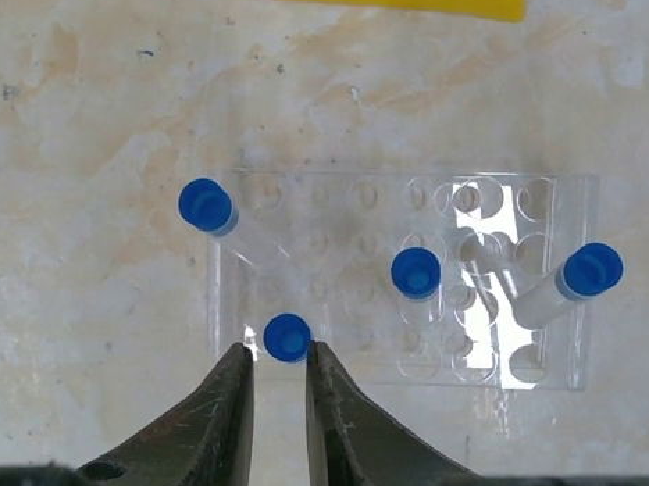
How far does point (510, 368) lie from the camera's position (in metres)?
0.24

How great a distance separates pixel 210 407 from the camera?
0.321 ft

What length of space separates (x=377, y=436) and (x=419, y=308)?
0.515 ft

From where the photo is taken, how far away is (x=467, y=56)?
0.24 metres

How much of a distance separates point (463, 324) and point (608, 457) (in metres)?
0.08

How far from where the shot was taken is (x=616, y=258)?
0.519 feet

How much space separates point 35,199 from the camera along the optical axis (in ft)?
0.80

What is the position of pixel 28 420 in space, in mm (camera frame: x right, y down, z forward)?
(-127, 76, 248)

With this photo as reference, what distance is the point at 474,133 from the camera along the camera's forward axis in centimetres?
23.9

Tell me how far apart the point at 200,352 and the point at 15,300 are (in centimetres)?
8.1

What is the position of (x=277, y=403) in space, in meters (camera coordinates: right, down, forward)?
(-0.020, 0.067, 0.246)

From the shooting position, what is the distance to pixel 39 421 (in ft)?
0.81

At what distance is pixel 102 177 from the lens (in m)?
0.24

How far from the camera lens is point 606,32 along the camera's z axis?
0.777 feet

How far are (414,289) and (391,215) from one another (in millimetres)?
83

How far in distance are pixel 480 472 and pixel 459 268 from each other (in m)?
0.09

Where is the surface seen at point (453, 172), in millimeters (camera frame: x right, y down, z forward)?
(50, -27, 240)

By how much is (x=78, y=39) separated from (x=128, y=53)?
0.02 m
